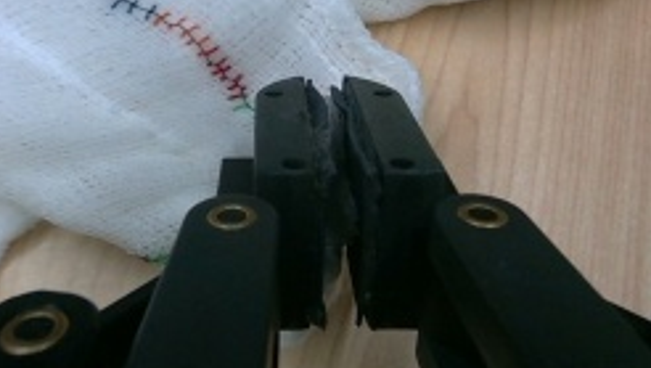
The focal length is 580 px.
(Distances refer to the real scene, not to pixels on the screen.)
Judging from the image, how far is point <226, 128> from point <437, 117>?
Straight line: 4.7 centimeters.
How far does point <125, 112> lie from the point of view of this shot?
That's 11.3 centimeters.
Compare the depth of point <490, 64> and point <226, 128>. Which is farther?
Point <490, 64> is the more distant one.
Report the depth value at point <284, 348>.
10.8 centimeters from the camera.
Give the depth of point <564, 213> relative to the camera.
Depth: 11.9 centimeters.
